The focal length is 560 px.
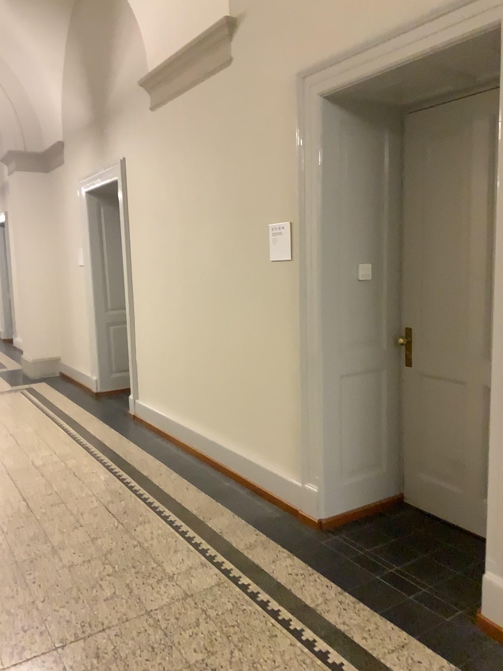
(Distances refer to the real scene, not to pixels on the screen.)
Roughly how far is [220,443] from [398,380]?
1.45 metres

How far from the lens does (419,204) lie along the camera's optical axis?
10.4ft

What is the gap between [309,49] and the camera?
293 cm

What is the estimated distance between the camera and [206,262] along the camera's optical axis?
4.09 m

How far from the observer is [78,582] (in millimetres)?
2713

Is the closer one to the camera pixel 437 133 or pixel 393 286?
pixel 437 133

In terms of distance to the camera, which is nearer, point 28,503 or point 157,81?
point 28,503

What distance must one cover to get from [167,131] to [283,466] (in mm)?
2793

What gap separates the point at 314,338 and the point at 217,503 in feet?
4.21

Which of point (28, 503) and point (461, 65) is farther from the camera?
point (28, 503)

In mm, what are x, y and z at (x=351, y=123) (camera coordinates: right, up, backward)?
(544, 1108, -3021)

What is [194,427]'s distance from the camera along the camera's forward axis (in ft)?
14.7

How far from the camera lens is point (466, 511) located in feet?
10.1

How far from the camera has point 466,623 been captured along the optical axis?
7.62 ft

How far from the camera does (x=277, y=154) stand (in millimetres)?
3273

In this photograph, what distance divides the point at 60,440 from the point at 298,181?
3.16 m

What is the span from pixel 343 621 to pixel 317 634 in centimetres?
14

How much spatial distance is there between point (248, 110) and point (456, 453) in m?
2.39

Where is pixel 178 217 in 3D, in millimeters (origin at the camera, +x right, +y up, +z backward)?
(-575, 880, -4445)

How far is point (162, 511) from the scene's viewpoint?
3.45 m

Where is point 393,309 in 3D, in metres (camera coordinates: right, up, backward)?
(0.85, 0.11, -3.32)

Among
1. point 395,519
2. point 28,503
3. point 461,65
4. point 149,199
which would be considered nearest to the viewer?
point 461,65

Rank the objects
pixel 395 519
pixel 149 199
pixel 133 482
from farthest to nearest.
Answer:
pixel 149 199 → pixel 133 482 → pixel 395 519
